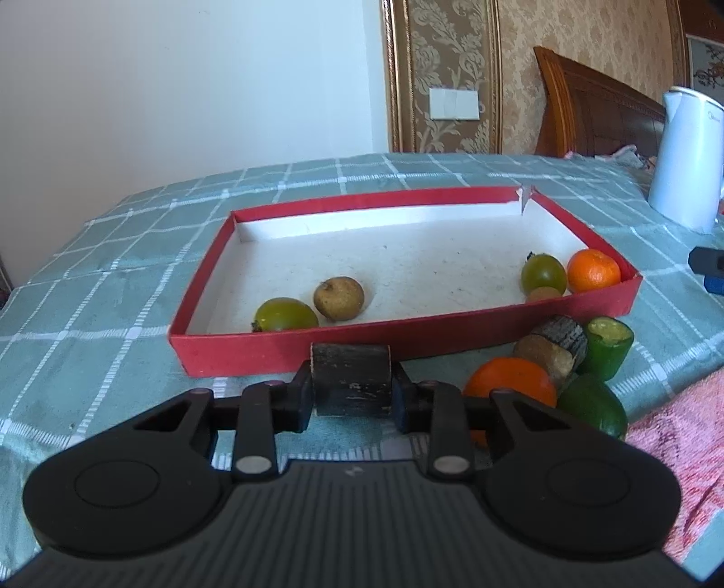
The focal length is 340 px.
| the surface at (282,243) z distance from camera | 31.4 cm. |
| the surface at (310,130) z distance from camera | 81.6 cm. |
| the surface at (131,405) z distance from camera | 16.0 cm. |
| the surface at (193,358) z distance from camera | 16.8 cm. |
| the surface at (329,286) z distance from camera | 20.3 cm. |
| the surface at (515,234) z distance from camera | 30.9 cm. |
